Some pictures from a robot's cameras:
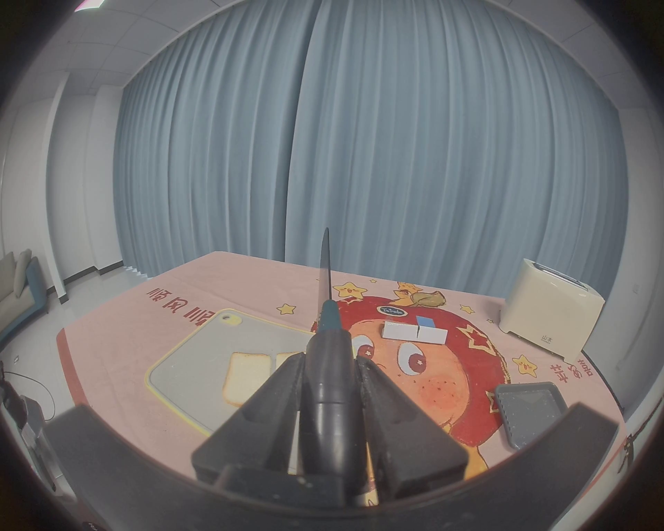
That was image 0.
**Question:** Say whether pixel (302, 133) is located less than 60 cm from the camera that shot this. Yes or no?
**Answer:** no

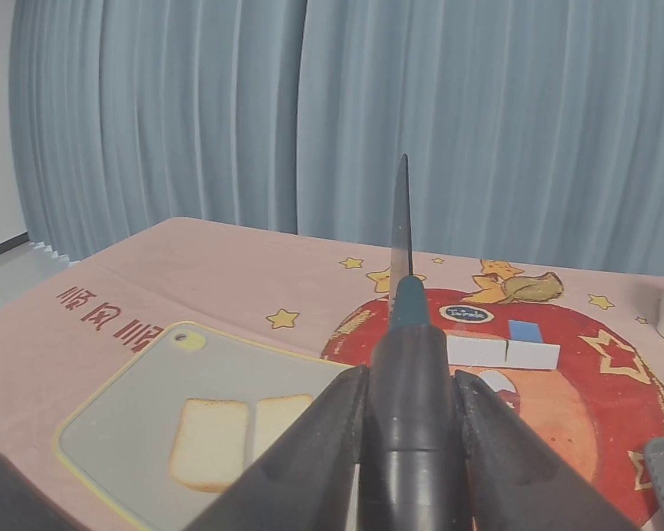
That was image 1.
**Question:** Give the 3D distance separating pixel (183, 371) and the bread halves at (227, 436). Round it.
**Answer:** 10 cm

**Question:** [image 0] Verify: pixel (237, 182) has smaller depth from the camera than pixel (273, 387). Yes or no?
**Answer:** no

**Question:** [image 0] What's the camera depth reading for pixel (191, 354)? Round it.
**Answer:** 20 cm

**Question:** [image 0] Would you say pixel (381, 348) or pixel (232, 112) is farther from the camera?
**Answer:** pixel (232, 112)

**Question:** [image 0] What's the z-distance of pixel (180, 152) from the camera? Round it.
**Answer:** 104 cm

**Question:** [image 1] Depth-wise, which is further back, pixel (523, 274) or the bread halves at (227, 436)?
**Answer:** pixel (523, 274)

